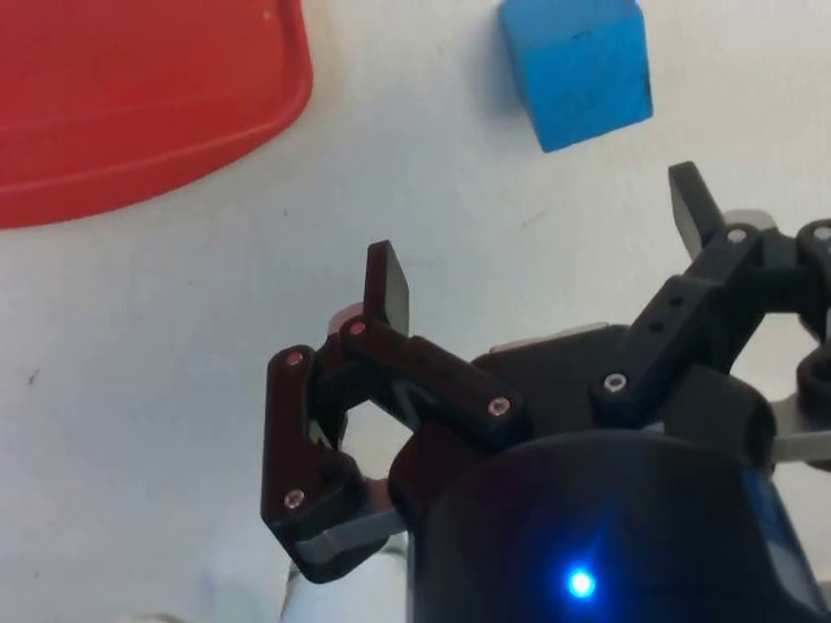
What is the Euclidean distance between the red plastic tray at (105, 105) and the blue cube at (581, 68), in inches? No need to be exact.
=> Straight line: 8 in.
